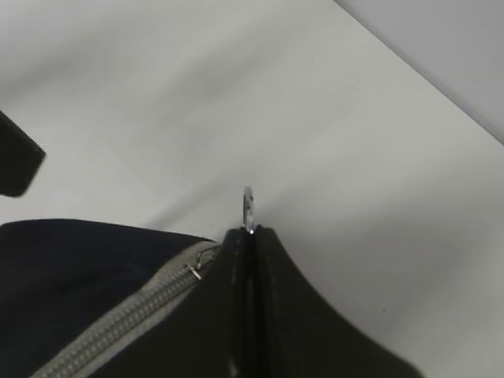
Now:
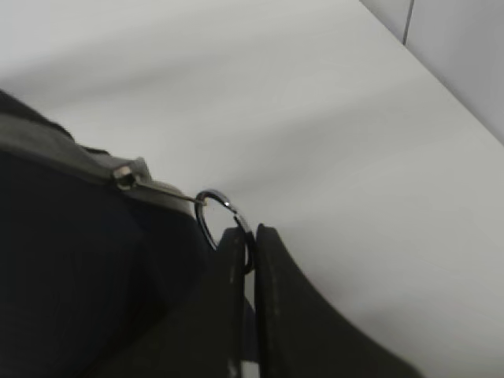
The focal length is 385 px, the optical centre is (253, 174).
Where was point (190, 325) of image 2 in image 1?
on the gripper
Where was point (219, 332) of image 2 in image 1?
on the gripper
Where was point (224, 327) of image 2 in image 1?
on the gripper
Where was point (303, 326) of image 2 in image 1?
on the gripper
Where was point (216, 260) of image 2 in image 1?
on the gripper
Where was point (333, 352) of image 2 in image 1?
on the gripper
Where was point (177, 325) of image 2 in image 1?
on the gripper
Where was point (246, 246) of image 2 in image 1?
on the gripper
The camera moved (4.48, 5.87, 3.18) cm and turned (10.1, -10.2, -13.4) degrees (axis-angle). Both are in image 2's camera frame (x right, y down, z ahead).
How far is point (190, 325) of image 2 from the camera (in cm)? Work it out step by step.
Match in image 1: it moves with the camera, so can't triangulate
Depth by eye ≈ 7.0 cm
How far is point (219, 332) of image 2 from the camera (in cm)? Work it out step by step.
Match in image 1: it moves with the camera, so can't triangulate
Depth by eye ≈ 6.8 cm
